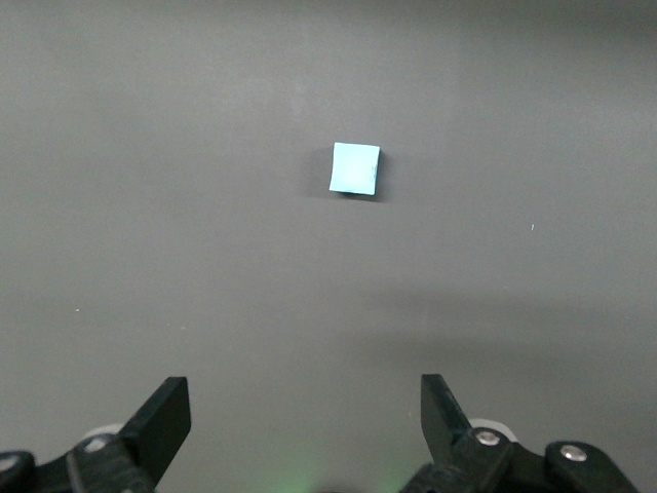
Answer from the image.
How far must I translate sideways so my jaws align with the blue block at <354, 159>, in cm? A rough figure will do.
Close to 4 cm to the right.
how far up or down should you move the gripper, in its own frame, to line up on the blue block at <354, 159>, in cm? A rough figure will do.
You'd move 15 cm up.
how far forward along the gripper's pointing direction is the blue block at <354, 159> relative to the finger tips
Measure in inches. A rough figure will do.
Around 14 in forward.
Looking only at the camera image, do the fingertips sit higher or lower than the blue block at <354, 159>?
The fingertips are lower in the camera image.
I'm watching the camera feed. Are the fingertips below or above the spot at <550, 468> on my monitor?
In the photo, the fingertips are above the spot at <550, 468>.
